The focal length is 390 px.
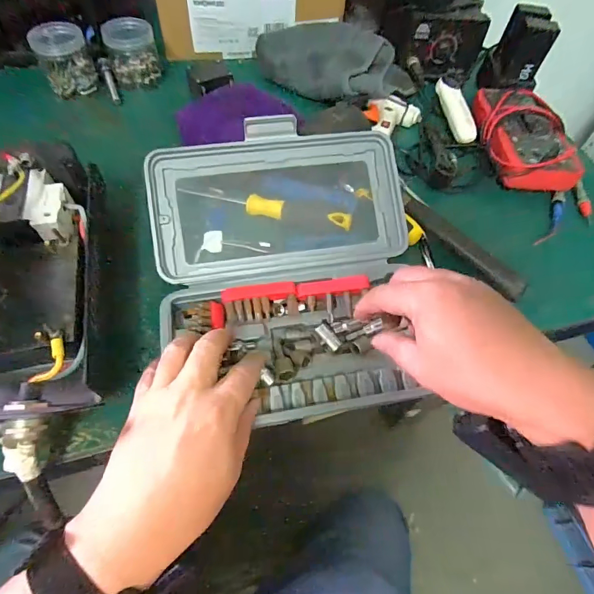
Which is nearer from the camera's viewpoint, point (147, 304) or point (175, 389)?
point (175, 389)

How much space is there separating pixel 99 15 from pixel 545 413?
67.9 cm

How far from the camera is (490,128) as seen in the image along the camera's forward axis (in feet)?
1.619

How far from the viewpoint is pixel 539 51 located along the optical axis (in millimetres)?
532

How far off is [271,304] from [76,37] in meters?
0.447

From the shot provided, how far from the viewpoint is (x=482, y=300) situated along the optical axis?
8.68 inches

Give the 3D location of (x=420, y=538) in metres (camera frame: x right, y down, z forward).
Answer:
(0.316, 0.620, 1.008)

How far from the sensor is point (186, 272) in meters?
0.364

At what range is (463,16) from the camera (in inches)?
21.49

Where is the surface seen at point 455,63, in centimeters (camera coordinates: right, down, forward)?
(23.4, -34.4, 58.0)

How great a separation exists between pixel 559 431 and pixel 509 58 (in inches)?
22.17

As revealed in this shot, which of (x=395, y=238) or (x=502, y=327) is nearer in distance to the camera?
(x=502, y=327)

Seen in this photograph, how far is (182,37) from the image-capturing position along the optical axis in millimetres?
581

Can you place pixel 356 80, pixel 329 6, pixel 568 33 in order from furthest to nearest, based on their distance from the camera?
pixel 568 33 > pixel 329 6 > pixel 356 80

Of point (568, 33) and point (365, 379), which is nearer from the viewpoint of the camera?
point (365, 379)

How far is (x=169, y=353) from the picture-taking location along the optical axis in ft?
0.858

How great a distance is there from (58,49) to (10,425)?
18.70 inches

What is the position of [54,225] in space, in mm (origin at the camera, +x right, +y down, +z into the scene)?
(-200, -59, 324)

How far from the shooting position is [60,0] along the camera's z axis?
1.696ft

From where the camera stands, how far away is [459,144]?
1.653 ft

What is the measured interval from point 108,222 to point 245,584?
1.474 feet

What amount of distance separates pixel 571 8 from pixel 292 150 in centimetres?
99.0

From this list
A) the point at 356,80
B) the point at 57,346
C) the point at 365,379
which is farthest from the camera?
the point at 356,80
